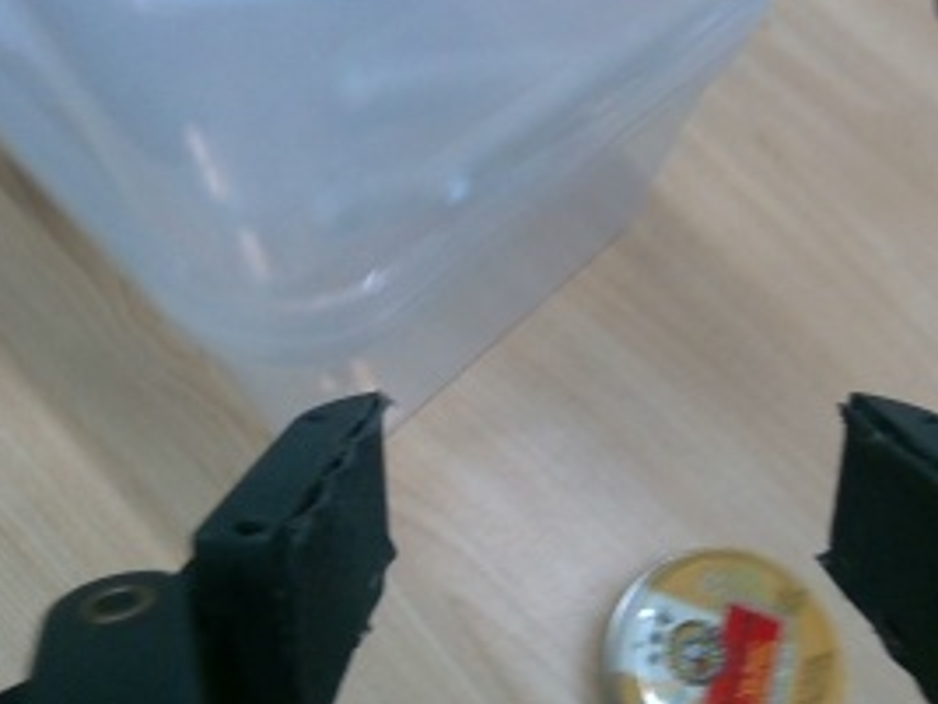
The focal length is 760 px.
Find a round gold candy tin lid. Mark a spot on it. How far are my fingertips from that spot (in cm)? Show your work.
Where the fingertips would meet: at (607, 453), depth ≈ 11.2 cm
Round gold candy tin lid: at (722, 649), depth ≈ 22.0 cm
Ahead = object depth - fingertip depth = 22.0 - 11.2 = 10.8 cm
Right of the fingertips ≈ 4.2 cm
Down from the fingertips ≈ 6.5 cm
Total distance = sqrt(ahead^2 + right^2 + down^2) = sqrt(10.8^2 + 4.2^2 + 6.5^2) = 13.3 cm
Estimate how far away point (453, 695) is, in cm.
22.6
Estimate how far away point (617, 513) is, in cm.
25.4
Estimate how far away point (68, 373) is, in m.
0.239
